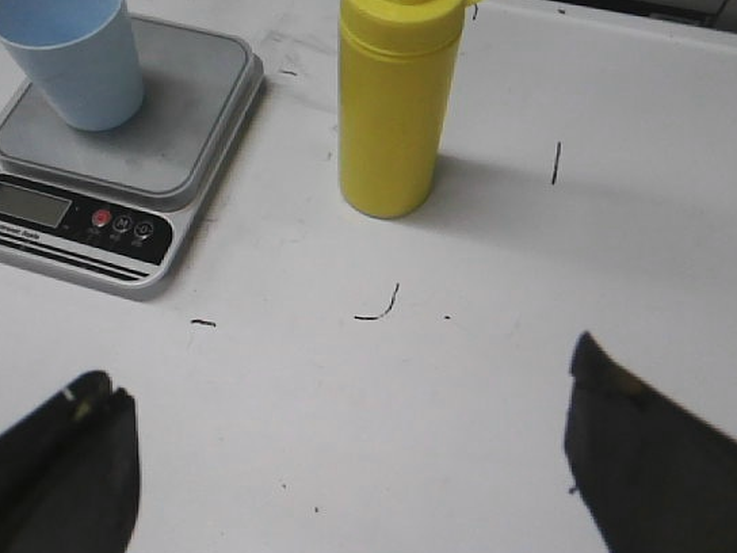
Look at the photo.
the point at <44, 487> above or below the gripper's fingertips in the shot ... below
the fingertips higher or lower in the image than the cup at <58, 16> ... lower
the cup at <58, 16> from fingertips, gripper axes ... 6.8 in left, then 1.9 in up, then 12.9 in forward
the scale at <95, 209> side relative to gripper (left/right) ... left
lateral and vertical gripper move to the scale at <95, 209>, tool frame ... 6.1 in left, then 2.5 in down
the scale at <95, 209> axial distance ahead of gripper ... 11.8 in
